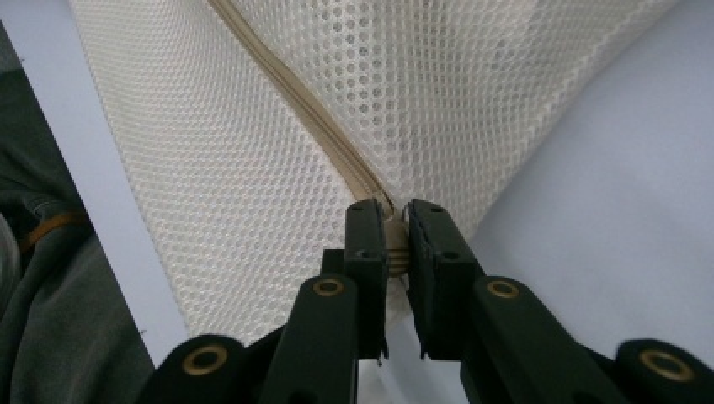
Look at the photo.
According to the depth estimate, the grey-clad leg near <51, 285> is 11.5 inches from the camera.
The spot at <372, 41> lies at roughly 4.0 inches from the camera.
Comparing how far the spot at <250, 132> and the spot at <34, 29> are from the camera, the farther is the spot at <34, 29>.
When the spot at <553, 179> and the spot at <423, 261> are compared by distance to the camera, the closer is the spot at <423, 261>.
